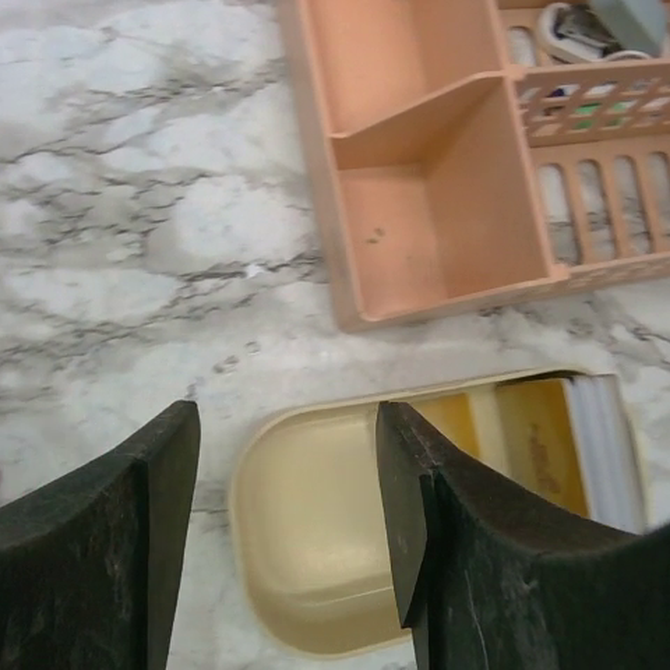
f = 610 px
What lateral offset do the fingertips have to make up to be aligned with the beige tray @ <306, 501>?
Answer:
Close to 0.2cm right.
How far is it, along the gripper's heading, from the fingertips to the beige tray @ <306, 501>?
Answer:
Still 4.3cm.
